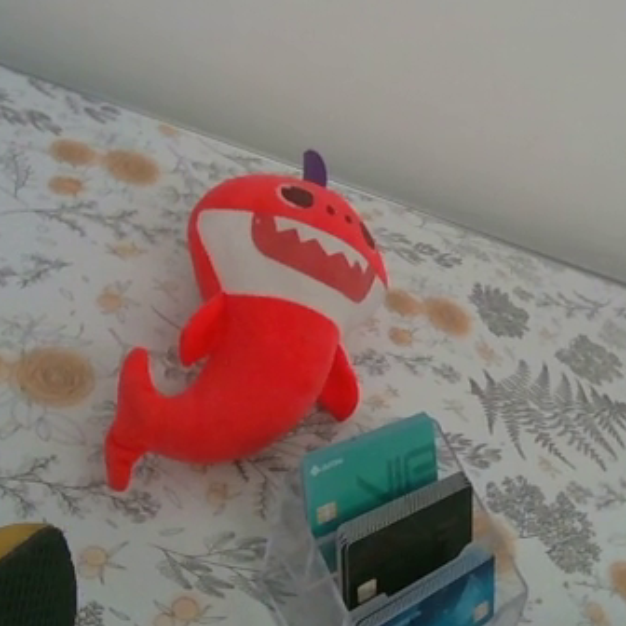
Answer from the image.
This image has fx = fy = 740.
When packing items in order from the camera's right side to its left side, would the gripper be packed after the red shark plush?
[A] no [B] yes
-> [A]
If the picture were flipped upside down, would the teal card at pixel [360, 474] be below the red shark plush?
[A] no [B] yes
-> [A]
